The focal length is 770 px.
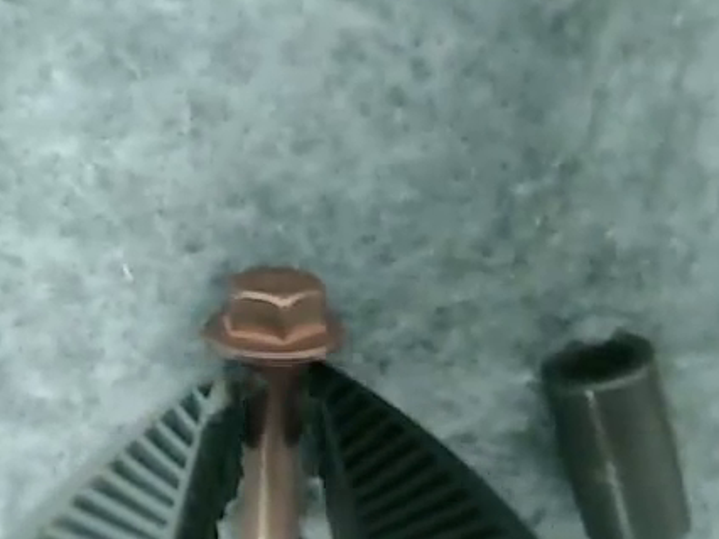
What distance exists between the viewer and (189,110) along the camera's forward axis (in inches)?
4.52

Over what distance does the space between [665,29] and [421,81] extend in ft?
0.124

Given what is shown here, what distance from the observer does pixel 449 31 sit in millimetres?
117

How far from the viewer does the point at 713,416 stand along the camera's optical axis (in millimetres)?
139

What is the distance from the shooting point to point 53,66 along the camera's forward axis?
4.37 inches

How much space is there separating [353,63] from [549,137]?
0.033 meters

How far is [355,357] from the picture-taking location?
0.129 meters

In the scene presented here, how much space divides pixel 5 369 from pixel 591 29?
107 millimetres

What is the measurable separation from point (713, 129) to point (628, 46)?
2.0 centimetres

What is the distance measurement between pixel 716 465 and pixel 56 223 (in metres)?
0.122

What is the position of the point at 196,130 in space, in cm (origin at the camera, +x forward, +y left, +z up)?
(11.6, 2.5, 2.1)

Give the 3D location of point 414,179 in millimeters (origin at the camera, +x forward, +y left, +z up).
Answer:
(122, -9, 14)

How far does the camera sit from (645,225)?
128 mm

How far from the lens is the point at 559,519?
5.59 inches

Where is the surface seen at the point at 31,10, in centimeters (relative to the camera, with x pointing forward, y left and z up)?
(10.9, 4.7, 3.7)

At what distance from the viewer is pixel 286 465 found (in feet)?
0.390

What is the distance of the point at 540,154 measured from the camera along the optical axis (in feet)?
0.405
